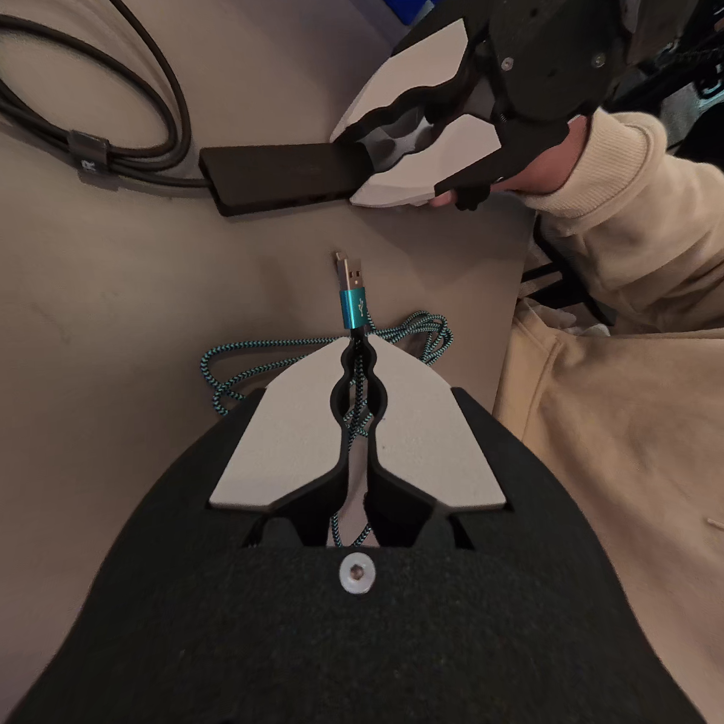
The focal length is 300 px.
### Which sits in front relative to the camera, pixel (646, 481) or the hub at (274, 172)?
The hub at (274, 172)

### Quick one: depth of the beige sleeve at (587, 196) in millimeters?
Approximately 230 millimetres

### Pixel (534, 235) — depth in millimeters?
Approximately 419 millimetres

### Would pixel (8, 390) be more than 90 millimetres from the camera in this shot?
Yep

